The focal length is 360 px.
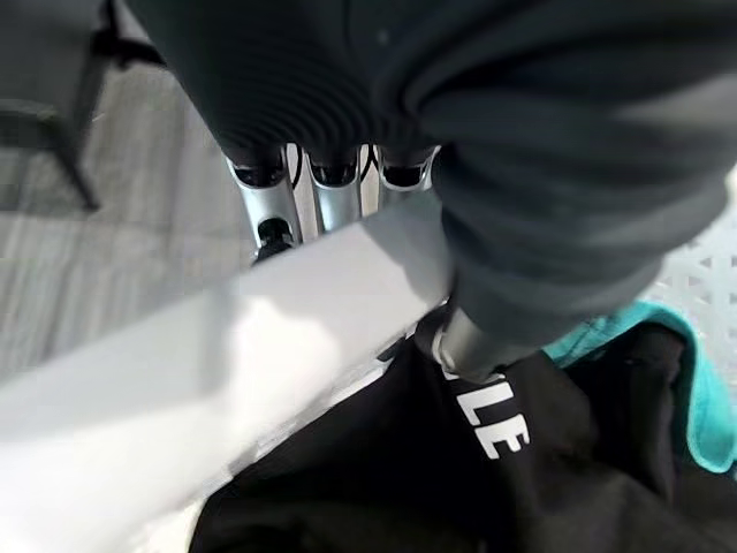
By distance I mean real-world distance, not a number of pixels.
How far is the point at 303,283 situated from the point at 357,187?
0.074 meters

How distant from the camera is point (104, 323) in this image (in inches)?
21.74

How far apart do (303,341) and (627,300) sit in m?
0.064

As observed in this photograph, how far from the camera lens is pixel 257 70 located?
0.062 metres

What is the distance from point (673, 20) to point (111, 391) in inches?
3.74

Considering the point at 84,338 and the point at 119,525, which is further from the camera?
the point at 84,338

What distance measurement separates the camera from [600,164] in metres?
0.046

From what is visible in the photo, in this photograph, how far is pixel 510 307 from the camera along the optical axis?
0.237 ft

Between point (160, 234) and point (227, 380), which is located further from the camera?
point (160, 234)

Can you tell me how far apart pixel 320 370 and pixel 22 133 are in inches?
31.62

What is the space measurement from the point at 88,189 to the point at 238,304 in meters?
0.726

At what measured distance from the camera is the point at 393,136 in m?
0.081

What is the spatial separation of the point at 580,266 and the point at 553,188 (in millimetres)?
16

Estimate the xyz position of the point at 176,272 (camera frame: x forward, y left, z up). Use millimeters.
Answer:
(616, 341, 44)

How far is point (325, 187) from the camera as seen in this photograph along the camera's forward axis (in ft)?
0.436

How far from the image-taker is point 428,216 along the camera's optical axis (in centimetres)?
8.8

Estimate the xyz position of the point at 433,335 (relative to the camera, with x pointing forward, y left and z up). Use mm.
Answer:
(108, -17, -11)

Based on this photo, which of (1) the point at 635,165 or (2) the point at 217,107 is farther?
(2) the point at 217,107

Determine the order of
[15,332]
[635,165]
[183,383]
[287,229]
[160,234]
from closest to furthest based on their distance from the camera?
[635,165]
[183,383]
[287,229]
[15,332]
[160,234]

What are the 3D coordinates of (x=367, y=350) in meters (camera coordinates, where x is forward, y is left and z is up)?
(0.082, 0.002, -0.012)

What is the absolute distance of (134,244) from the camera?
60.5 cm

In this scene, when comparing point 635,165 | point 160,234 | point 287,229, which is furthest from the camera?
point 160,234

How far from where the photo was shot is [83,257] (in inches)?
22.41
